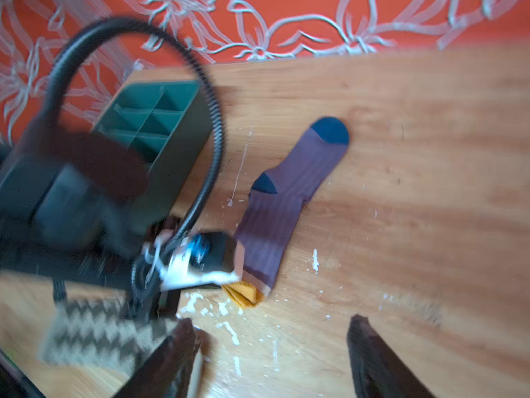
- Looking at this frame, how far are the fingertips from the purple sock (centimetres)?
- Distance is 26 centimeters.
